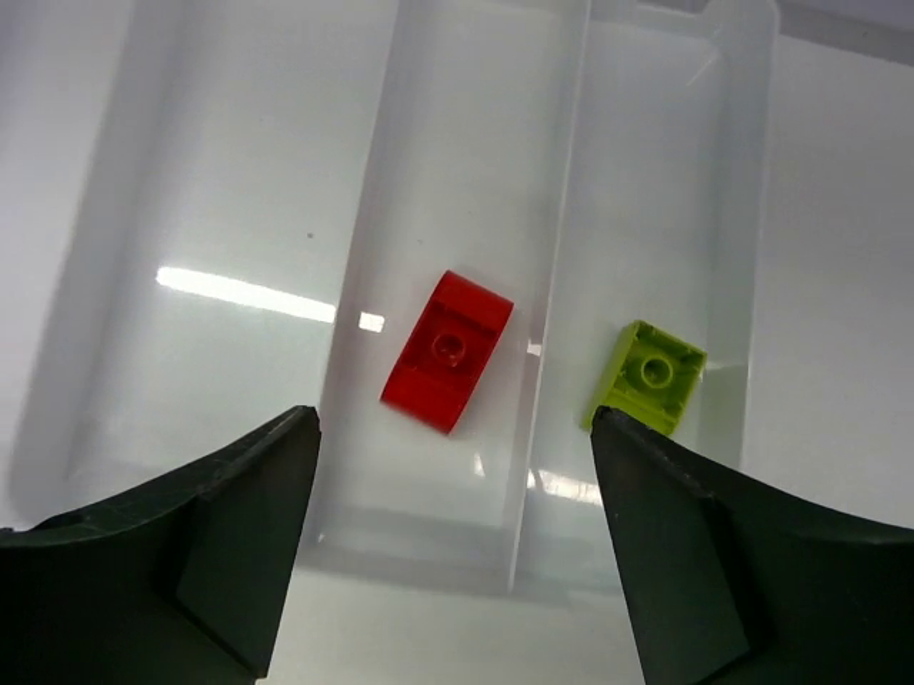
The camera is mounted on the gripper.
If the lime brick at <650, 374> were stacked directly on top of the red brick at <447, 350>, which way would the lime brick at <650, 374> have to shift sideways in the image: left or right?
left
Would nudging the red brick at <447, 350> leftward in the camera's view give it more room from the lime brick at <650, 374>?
yes
